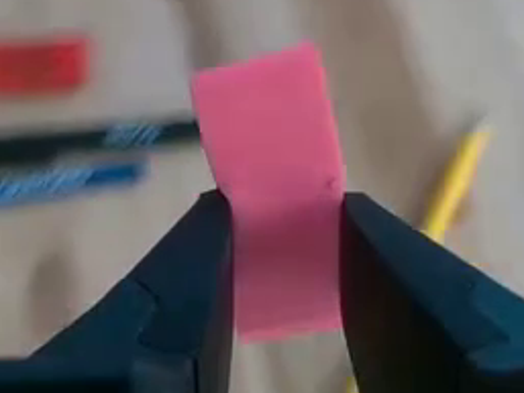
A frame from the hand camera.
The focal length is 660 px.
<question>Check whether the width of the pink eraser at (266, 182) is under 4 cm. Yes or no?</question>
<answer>yes</answer>
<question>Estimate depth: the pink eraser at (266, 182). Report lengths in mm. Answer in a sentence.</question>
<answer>The camera sees the pink eraser at (266, 182) at a depth of 96 mm.</answer>
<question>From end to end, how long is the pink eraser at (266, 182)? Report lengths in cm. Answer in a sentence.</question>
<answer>Physically, the pink eraser at (266, 182) is about 4.3 cm in length.</answer>
